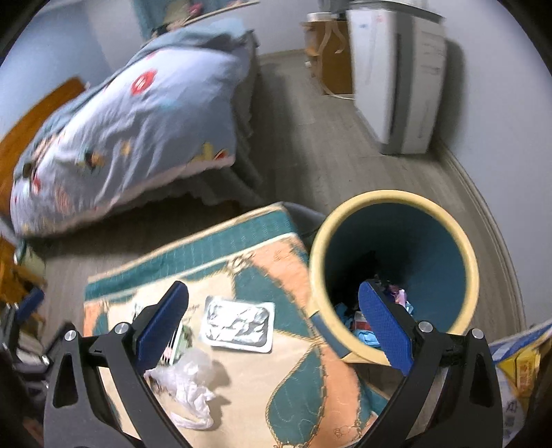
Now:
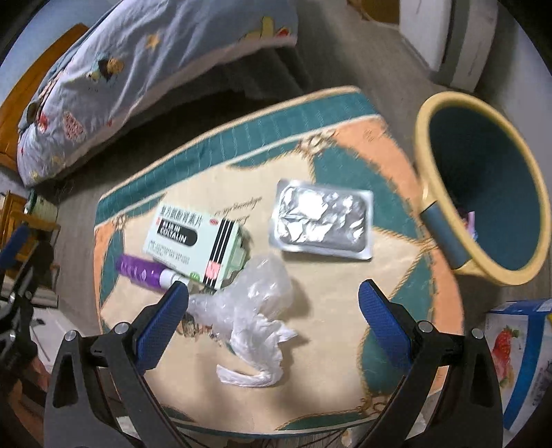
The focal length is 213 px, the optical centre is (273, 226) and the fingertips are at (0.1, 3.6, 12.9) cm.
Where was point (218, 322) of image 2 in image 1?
[169, 384]
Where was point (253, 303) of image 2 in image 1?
[187, 375]
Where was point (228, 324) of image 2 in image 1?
[174, 386]
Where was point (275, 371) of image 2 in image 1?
[207, 419]
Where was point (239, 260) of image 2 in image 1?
[183, 347]
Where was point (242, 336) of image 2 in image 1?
[182, 394]
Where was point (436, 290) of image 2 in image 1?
[326, 373]
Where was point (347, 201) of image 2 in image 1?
[251, 313]
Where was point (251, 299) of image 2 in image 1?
[185, 373]
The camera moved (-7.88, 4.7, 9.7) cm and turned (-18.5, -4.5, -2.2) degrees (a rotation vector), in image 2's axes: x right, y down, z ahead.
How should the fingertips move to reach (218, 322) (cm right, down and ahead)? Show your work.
In image 1: (169, 384)
Lens distortion: too large to triangulate
Depth ≈ 16.9 cm
Right of the camera ≈ -4.8 cm
Down from the camera ≈ 8.5 cm
From the fingertips = (right, down, depth) − fingertips = (-4.8, 8.5, 16.9) − (0.1, 3.6, 12.9) = (-4.9, 4.9, 4.0) cm
If I closed now, would that point be between the fingertips? no
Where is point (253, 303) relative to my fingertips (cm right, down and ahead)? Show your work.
In image 1: (187, 375)
Lens distortion: too large to triangulate
Depth ≈ 15.9 cm
Right of the camera ≈ -1.5 cm
Down from the camera ≈ 6.1 cm
From the fingertips = (right, down, depth) − fingertips = (-1.5, 6.1, 15.9) − (0.1, 3.6, 12.9) = (-1.6, 2.5, 3.0) cm
If I closed now, would that point be between the fingertips? no
